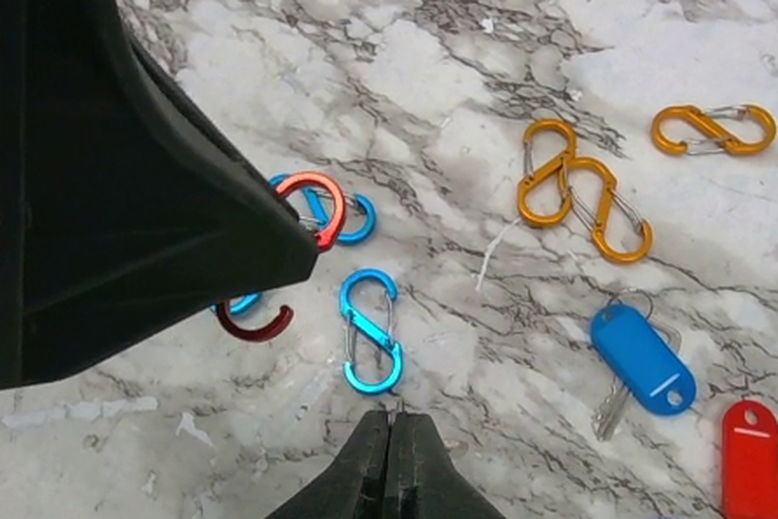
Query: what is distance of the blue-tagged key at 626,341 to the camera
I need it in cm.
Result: Roughly 26.0 cm.
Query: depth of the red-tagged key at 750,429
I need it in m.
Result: Its depth is about 0.248 m.
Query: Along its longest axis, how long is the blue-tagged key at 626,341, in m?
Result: About 0.048 m.
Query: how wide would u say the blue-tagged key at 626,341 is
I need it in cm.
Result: Around 2.2 cm, I'd say.
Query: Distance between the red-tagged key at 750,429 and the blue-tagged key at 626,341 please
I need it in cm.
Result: Close to 5.4 cm.
